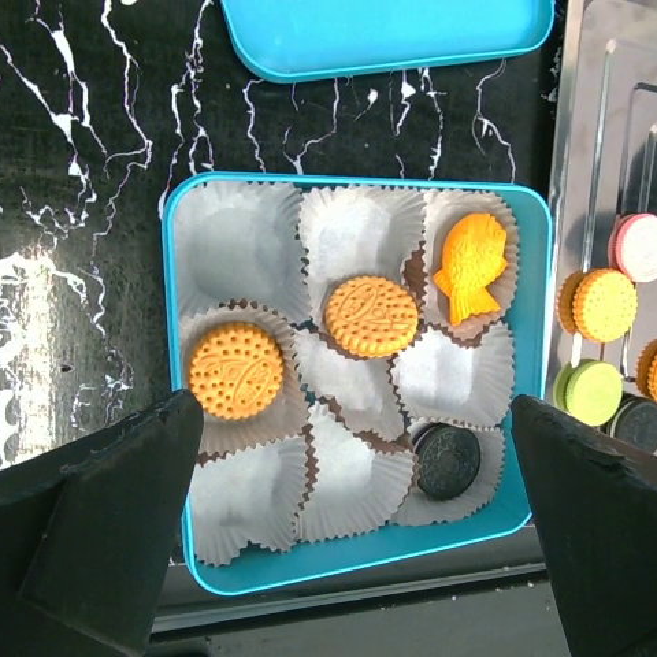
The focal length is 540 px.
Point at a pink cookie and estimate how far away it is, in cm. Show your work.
Location: (642, 248)
Endpoints: (640, 212), (640, 282)
Span in the image = 282 − 212 = 70 px
Physical span ≈ 4.6 cm
Depth = focal length × physical span ÷ span in the image = 540 × 4.6 ÷ 70 = 35.5 cm
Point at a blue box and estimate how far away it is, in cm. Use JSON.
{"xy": [173, 301], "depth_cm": 21.0}
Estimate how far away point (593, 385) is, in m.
0.35
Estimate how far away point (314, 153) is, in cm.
27.7
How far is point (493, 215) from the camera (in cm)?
29.5
